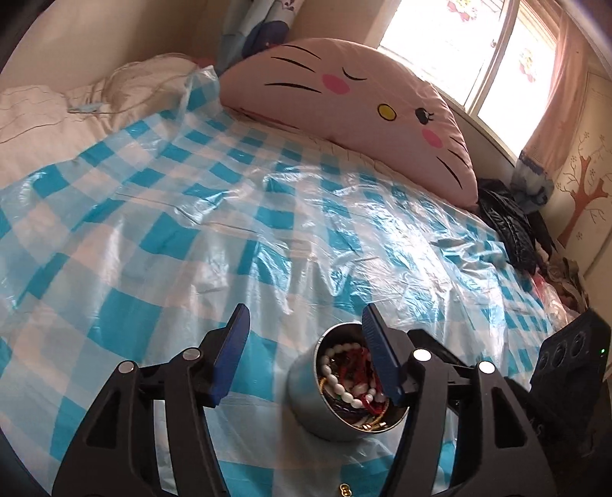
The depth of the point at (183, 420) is 4.6 centimeters.
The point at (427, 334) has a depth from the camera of 12.4 centimeters.
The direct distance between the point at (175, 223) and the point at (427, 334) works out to 26.4 centimeters.
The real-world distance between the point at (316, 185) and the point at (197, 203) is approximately 29.0 centimeters.
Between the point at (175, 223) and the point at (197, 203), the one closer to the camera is the point at (175, 223).
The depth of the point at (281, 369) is 17.7 centimeters.
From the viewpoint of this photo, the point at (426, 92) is 67.0 centimeters away.
